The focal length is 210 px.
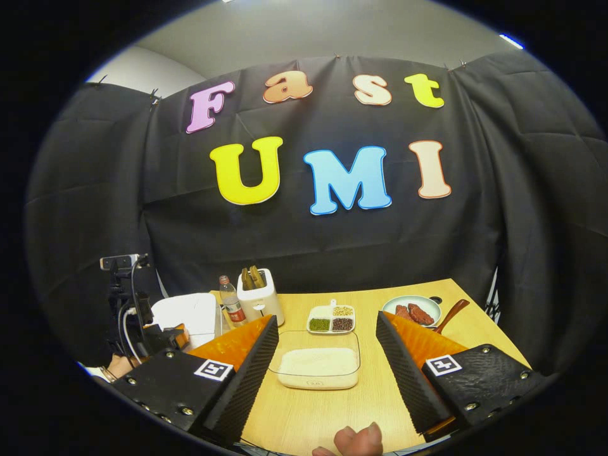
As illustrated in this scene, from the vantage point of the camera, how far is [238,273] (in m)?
0.928

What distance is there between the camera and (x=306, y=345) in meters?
0.518

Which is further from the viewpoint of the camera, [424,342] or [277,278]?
[277,278]

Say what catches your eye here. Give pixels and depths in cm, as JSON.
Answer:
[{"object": "bottle", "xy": [230, 299], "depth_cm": 59.3}, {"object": "divided dish", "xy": [332, 318], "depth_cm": 62.2}, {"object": "plate", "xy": [391, 304], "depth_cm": 63.2}, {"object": "white toaster", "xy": [259, 295], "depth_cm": 58.8}]

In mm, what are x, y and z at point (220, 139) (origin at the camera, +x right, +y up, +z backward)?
(-401, 465, -813)

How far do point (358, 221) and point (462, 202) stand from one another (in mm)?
551

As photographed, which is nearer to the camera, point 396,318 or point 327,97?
point 396,318

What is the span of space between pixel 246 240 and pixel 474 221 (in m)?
1.097

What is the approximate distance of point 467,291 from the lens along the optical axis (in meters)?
0.753

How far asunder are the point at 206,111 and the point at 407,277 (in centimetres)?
137.4

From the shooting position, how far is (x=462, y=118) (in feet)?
2.213

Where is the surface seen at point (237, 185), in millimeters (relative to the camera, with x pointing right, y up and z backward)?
(-295, 208, -845)

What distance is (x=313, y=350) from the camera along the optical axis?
0.485 metres

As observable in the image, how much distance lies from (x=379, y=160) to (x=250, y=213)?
62.2 cm

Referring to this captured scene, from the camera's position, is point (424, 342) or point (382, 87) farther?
point (382, 87)

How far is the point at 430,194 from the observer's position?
78.9 centimetres

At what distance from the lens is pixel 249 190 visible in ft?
2.777

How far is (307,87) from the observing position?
745mm
